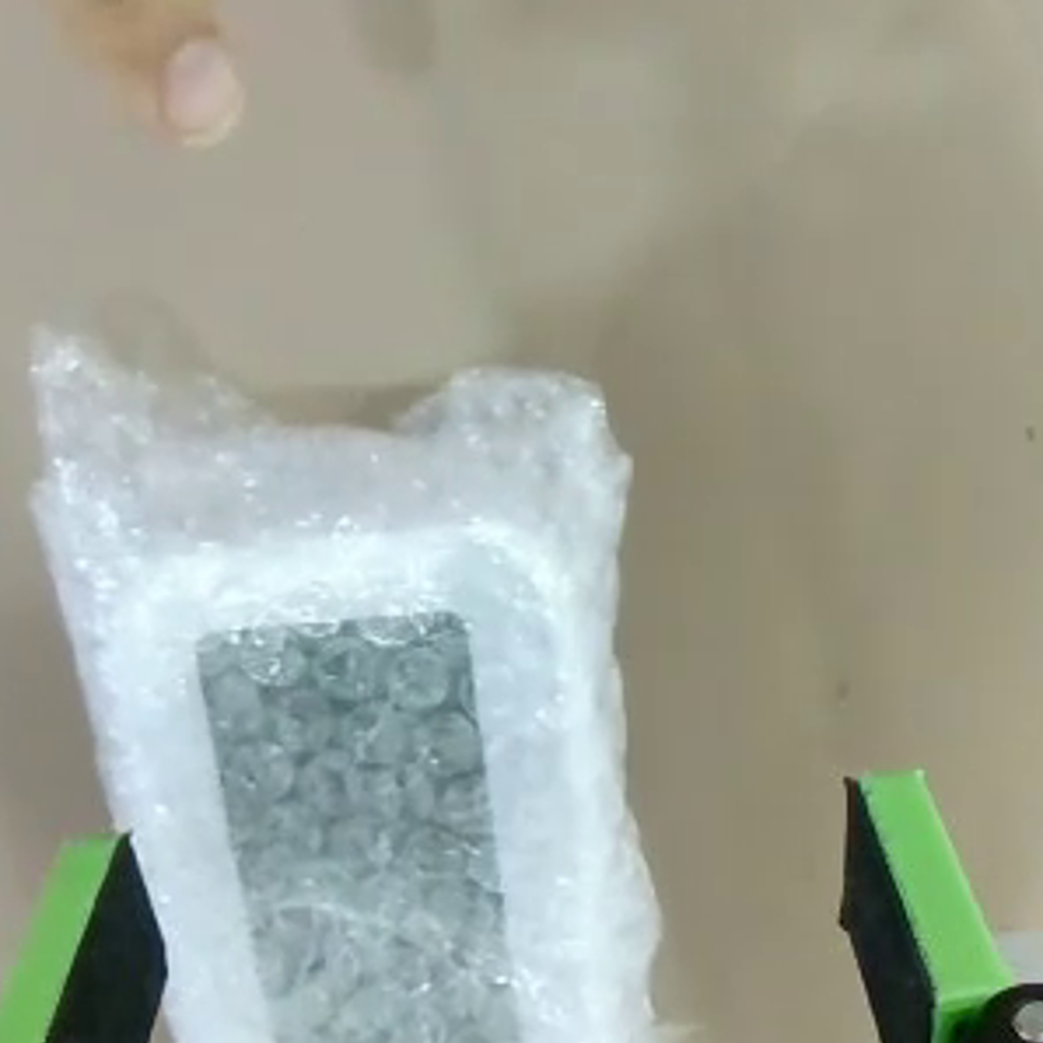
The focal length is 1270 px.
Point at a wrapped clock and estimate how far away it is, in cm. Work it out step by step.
Position in the image: (344, 841)
Edge pixels: (118, 822), (619, 769)
Size in pixels = √((619 − 118)² + (822 − 769)²) = 504 px
Actual size ≈ 7.8 cm
Depth = focal length × actual size / size in pixels = 1270 × 7.8 / 504 = 19.7 cm
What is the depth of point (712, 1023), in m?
0.247
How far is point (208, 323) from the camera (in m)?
0.228
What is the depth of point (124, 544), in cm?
18.2
